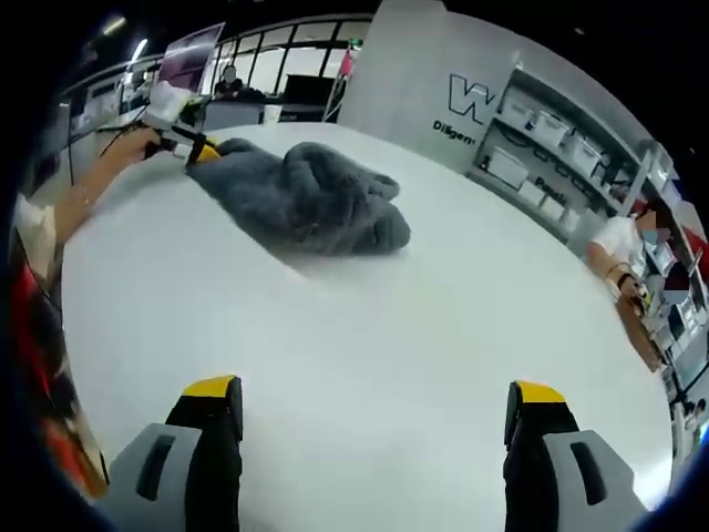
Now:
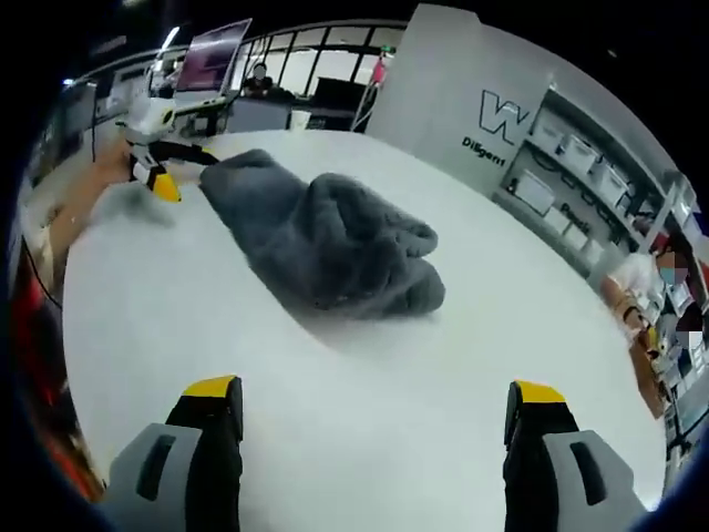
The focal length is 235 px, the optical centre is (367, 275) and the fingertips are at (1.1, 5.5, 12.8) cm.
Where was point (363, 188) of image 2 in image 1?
[332, 152]
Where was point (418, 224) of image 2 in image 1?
[382, 176]
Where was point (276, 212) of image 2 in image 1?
[257, 180]
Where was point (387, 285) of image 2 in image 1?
[352, 214]
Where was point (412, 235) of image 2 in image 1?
[374, 181]
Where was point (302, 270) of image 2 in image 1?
[282, 216]
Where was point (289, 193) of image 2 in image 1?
[268, 166]
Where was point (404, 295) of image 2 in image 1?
[372, 229]
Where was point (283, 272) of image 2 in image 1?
[265, 220]
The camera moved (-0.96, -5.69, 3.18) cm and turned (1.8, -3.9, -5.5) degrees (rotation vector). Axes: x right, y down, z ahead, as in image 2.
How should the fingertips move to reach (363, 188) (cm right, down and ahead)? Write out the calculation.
Match in image 1: (332, 152)
Lens distortion: too large to triangulate
Depth ≈ 24.4 cm
Right of the camera ≈ -0.4 cm
Down from the camera ≈ -9.5 cm
Offset = (right, down, depth) − fingertips = (-0.4, -9.5, 24.4) − (1.1, 5.5, 12.8) = (-1.5, -15.0, 11.6) cm
Between the fingers? no
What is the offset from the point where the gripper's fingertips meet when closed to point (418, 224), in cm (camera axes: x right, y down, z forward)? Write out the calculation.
Match in image 1: (382, 176)
Lens distortion: too large to triangulate
Depth ≈ 24.9 cm
Right of the camera ≈ 5.6 cm
Down from the camera ≈ -5.6 cm
Offset = (right, down, depth) − fingertips = (5.6, -5.6, 24.9) − (1.1, 5.5, 12.8) = (4.5, -11.1, 12.1) cm
Between the fingers? no
